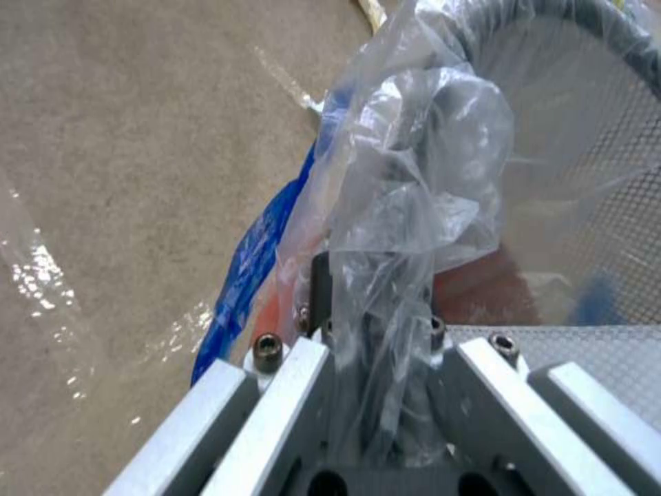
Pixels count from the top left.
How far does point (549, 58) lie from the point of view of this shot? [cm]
13.5 cm
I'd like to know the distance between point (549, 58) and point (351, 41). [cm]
96.6 cm
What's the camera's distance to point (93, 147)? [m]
0.542 m
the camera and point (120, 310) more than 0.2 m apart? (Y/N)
Y
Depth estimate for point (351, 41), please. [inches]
39.7 in
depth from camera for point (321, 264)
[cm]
11.7 cm
